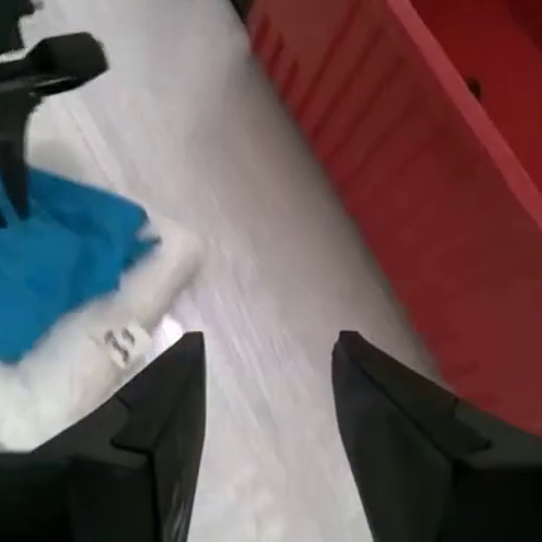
Query: How much distance separates the camera from the cloth at <23, 399> in centimetres? Format: JSON
Result: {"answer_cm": 41.1}
Query: How wide do my fingers need to spread to hold the white tag at <122, 339> in centimetres? Format: JSON
Result: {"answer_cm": 3.8}
Query: Find the depth of the white tag at <122, 339>. Give it in centimetres. Format: JSON
Result: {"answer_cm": 44.6}
